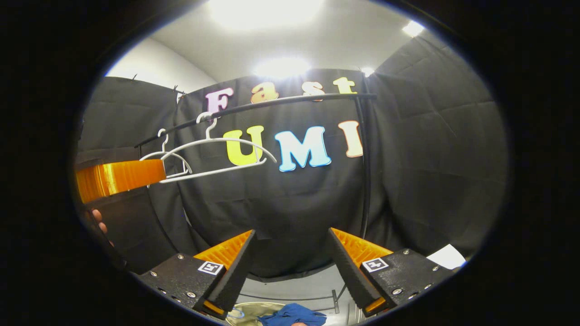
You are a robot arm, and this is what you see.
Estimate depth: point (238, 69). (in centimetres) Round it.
203
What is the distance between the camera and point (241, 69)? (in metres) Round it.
2.05
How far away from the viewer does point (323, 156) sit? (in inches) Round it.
38
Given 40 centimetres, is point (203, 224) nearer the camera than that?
No.
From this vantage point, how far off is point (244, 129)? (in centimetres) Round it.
100
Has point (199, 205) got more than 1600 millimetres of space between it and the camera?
No.
